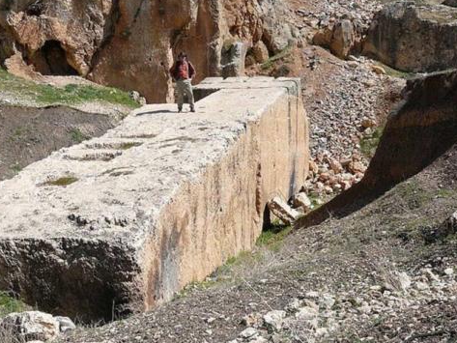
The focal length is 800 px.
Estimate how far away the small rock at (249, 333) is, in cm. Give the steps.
Edges: (240, 336), (257, 329)
Physical size ≈ 11.1 cm
Size in pixels = √((257 − 240)² + (336 − 329)²) = 18 px
Distance = focal length × physical size ÷ size in pixels = 800 × 11.1 ÷ 18 = 493.3 cm
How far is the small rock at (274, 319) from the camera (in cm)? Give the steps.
Edges: (262, 317), (285, 317)
Physical size ≈ 14.1 cm
Size in pixels = 285 − 262 = 23 px
Distance = focal length × physical size ÷ size in pixels = 800 × 14.1 ÷ 23 = 490.4 cm
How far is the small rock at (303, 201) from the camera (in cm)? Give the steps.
Edges: (293, 201), (310, 201)
Physical size ≈ 30.0 cm
Size in pixels = 310 − 293 = 17 px
Distance = focal length × physical size ÷ size in pixels = 800 × 30.0 ÷ 17 = 1411.8 cm
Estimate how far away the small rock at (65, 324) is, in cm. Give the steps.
Edges: (58, 315), (64, 332)
Physical size ≈ 13.6 cm
Size in pixels = √((64 − 58)² + (332 − 315)²) = 18 px
Distance = focal length × physical size ÷ size in pixels = 800 × 13.6 ÷ 18 = 604.4 cm
